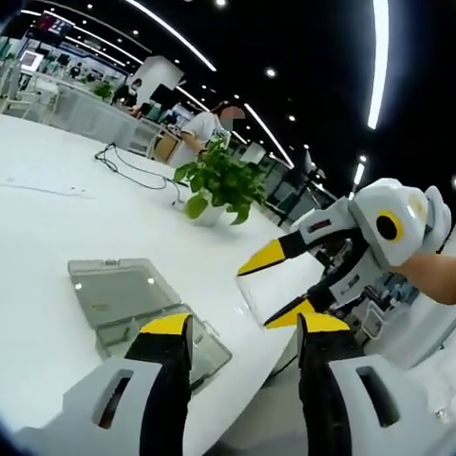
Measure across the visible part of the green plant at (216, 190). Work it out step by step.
Real size ≈ 30.2 cm
Endpoints: (186, 214), (251, 163)
Size in pixels = sqrt((251 - 186)^2 + (214 - 163)^2) = 83 px
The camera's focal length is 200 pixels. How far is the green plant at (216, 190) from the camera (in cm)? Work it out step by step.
Depth = focal length * real size / size in pixels = 200 * 30.2 / 83 = 72.8 cm
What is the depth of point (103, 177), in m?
0.535
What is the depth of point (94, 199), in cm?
41.3
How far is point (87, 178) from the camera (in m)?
0.464
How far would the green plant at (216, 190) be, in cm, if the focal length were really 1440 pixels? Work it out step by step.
Depth = focal length * real size / size in pixels = 1440 * 30.2 / 83 = 524.0 cm
